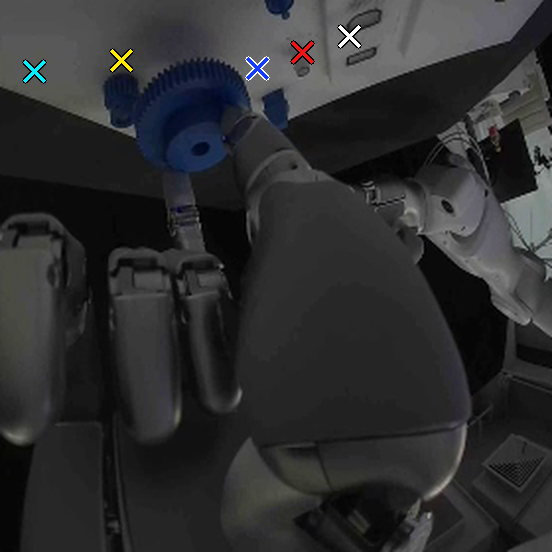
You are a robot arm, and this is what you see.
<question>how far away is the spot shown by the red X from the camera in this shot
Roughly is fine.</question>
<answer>about 15 cm</answer>
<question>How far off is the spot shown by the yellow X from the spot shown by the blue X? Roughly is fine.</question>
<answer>about 9 cm</answer>
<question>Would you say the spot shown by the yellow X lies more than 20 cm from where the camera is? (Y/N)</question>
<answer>N</answer>
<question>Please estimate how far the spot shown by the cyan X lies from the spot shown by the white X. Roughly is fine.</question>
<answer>about 19 cm</answer>
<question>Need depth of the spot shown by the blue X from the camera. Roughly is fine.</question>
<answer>about 16 cm</answer>
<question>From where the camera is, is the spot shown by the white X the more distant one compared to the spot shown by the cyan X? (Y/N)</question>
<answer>Y</answer>
